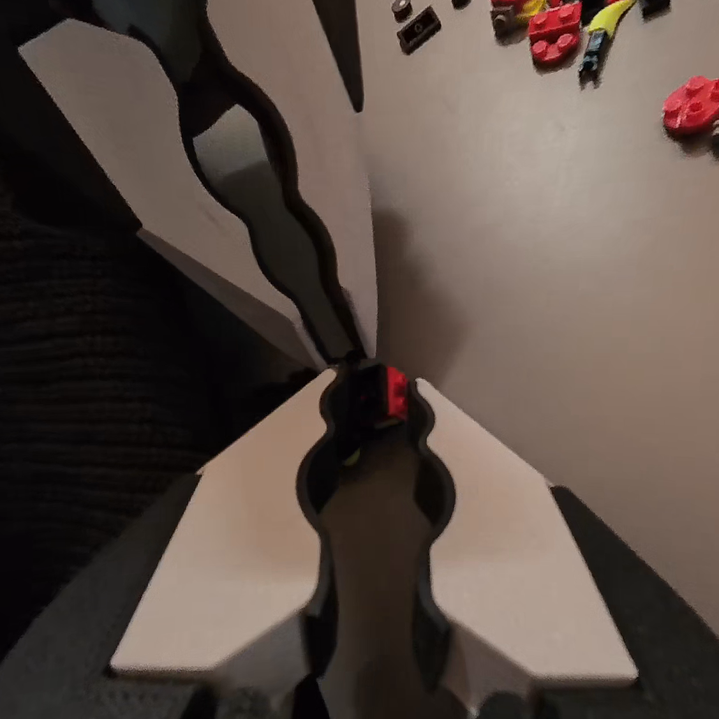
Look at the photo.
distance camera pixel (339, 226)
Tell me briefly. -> That's 14.2 centimetres.
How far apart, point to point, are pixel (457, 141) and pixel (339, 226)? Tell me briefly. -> About 7.9 centimetres, straight-line.
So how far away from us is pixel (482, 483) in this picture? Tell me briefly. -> 9.1 centimetres.
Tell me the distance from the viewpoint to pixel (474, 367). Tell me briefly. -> Somewhere near 15.8 centimetres.
